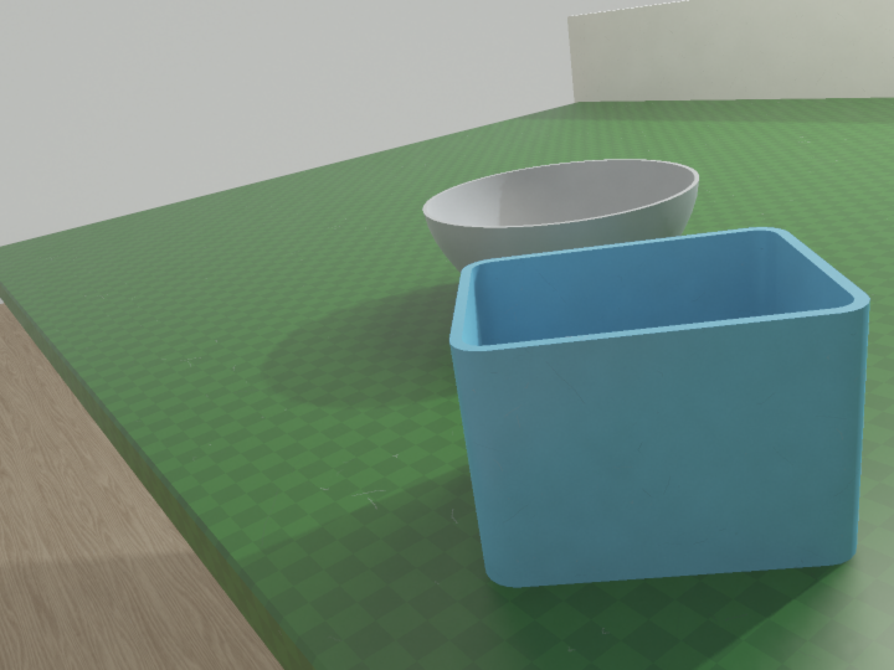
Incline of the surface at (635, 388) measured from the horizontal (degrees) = 90
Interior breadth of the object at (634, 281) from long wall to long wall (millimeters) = 81
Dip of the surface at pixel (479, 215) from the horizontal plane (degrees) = 66
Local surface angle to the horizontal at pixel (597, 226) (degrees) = 82
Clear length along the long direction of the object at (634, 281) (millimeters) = 110
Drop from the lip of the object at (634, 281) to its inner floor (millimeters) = 79
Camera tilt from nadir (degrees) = 69
